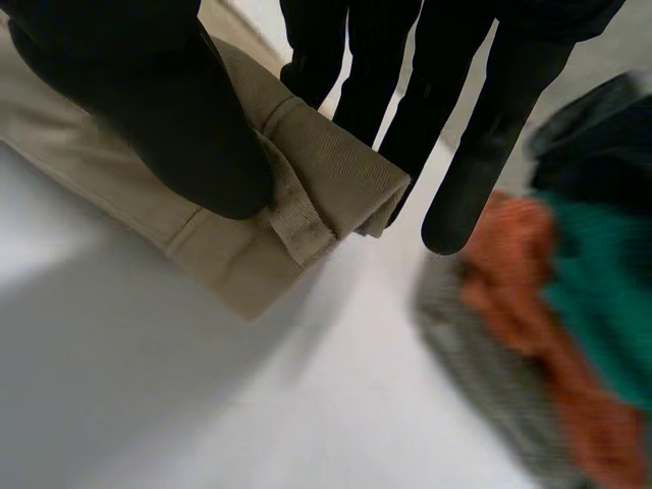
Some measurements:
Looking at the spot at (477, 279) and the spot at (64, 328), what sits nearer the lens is the spot at (64, 328).
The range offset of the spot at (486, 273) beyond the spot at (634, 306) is 8 cm.
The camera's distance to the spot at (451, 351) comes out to 26 cm.
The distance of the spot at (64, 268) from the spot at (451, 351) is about 22 cm.
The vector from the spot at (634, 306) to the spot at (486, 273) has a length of 9 cm.
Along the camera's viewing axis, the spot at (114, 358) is 15 cm out.
